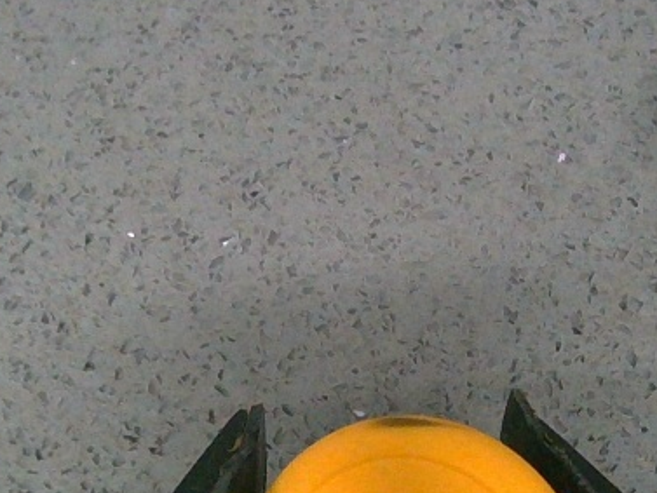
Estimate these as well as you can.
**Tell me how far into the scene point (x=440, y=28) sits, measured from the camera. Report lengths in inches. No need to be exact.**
Roughly 8 in from the viewpoint.

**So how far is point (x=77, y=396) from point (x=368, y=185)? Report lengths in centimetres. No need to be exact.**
Just about 9 cm.

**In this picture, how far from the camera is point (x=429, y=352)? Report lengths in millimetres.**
162 mm or so.

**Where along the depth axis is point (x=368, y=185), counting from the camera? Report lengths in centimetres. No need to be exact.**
Roughly 18 cm from the viewpoint.

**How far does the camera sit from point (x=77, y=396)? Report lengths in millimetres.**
Around 158 mm.

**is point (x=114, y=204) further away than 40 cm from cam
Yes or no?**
no

